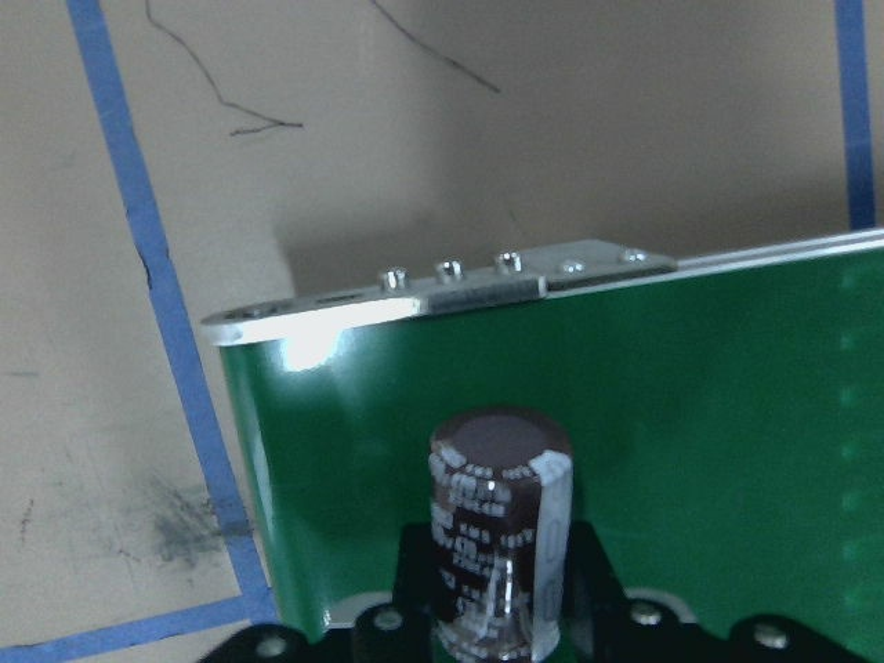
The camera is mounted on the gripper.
Operator: Quick one: fingertip distance to the capacitor located at <502, 473>?
Robot: Looks like 4.4 cm.
